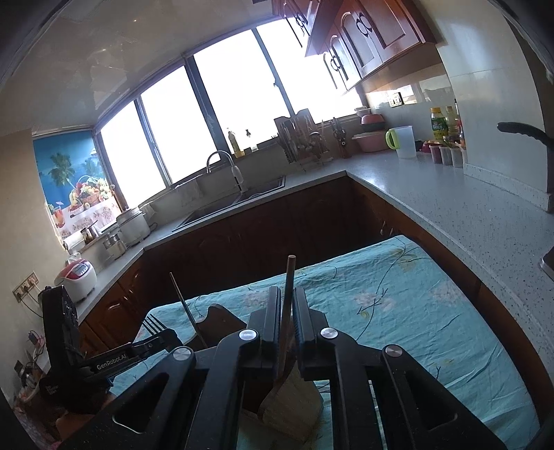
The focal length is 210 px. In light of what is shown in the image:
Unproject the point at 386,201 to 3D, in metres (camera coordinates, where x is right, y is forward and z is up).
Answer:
(0.348, 0.639, 0.118)

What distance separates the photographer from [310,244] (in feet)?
4.119

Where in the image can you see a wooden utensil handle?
(288, 294)

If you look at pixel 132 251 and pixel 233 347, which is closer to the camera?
pixel 233 347

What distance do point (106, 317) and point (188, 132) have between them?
5.391 ft

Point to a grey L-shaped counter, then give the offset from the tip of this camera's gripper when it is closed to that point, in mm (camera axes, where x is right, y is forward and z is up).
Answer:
(432,200), offset (397, 324, 133)

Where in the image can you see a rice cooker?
[78,277]

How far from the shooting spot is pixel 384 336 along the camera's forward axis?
0.888 ft

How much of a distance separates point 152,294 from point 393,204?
1.498 m

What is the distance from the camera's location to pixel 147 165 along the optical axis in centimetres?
176.0

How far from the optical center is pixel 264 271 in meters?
1.344

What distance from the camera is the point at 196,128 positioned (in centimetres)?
164.2

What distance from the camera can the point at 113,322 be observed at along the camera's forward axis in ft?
2.811

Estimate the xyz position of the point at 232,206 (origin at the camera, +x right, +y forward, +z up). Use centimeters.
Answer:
(-29.1, 124.5, 18.9)

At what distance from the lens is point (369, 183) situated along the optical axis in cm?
74.3

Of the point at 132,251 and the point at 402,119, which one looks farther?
the point at 132,251

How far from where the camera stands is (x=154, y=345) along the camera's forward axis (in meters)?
0.175

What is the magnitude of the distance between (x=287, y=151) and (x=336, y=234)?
2.147 feet

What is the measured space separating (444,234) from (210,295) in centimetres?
58.8

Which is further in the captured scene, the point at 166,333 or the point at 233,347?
the point at 166,333
